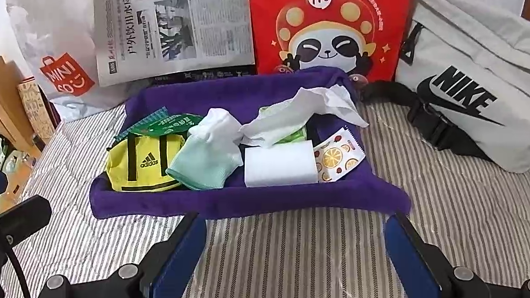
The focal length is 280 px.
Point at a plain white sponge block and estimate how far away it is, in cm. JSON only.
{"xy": [279, 167], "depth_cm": 30.5}
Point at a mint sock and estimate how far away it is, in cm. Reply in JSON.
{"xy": [199, 167], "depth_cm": 30.4}
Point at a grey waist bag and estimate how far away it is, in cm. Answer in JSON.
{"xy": [506, 88], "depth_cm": 28.4}
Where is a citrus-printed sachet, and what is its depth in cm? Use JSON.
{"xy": [335, 158], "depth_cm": 32.7}
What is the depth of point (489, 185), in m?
0.318
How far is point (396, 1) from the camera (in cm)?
33.6
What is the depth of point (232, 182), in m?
0.330
